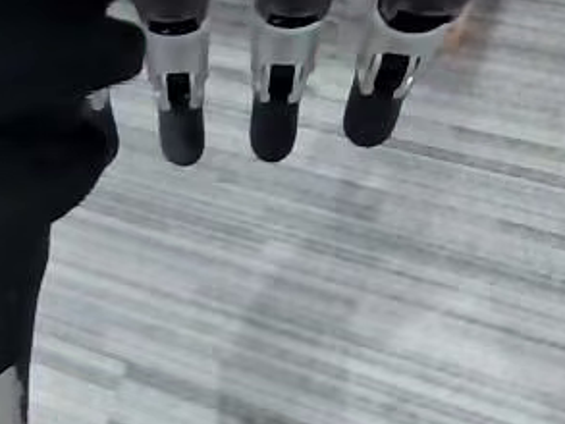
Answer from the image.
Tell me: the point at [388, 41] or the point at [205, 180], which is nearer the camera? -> The point at [388, 41].
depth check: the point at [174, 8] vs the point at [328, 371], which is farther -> The point at [328, 371].
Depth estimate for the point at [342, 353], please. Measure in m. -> Roughly 0.527 m.
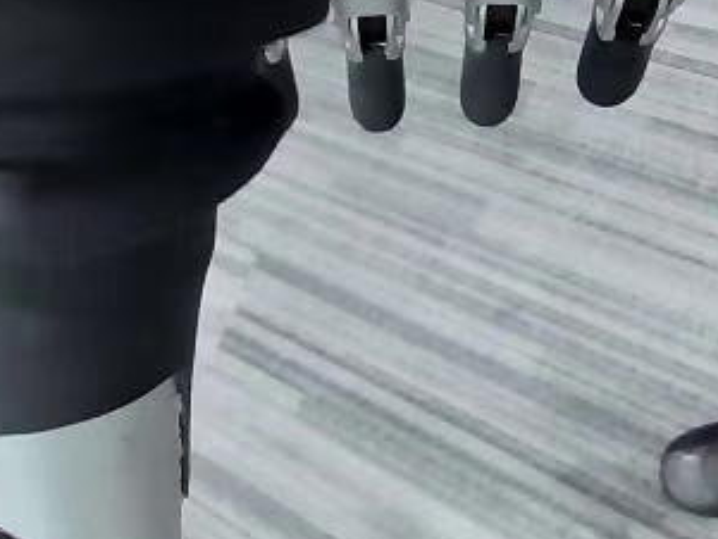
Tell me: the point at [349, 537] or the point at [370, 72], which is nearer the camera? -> The point at [370, 72].
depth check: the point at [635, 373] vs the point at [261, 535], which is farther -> The point at [261, 535].
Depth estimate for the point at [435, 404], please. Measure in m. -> Roughly 0.599 m.
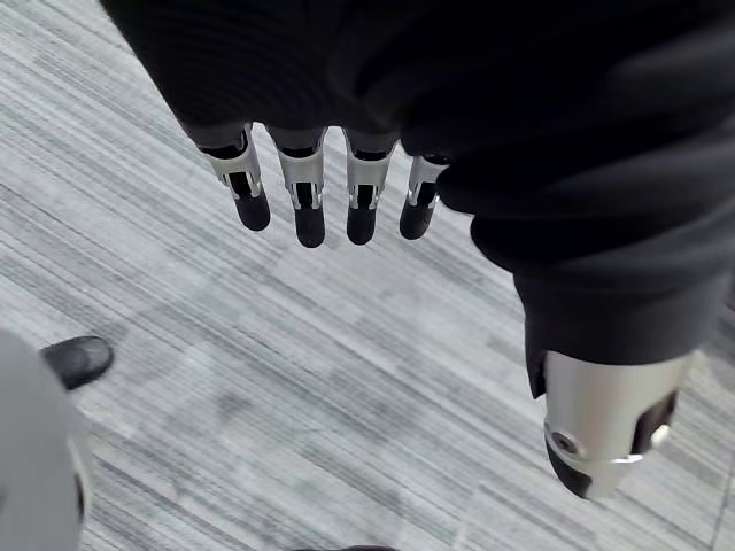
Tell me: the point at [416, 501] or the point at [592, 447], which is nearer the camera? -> The point at [592, 447].
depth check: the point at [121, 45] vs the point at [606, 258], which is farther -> The point at [121, 45].
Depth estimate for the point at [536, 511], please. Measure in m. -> Roughly 0.529 m.
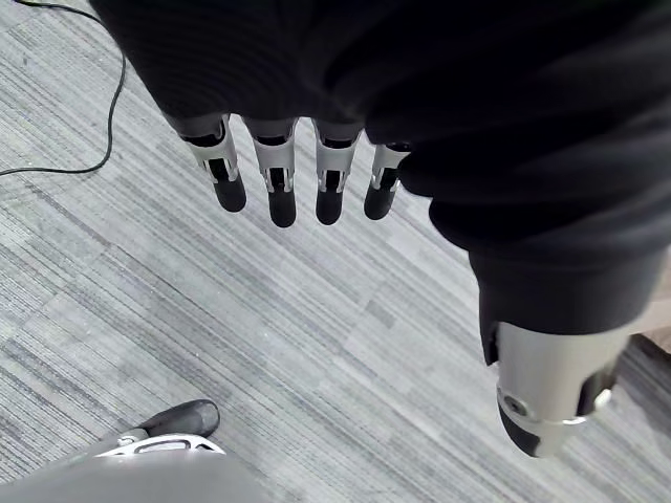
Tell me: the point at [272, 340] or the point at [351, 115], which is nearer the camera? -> The point at [351, 115].
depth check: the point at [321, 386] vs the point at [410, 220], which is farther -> The point at [410, 220].
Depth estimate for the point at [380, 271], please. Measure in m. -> Roughly 0.680 m.
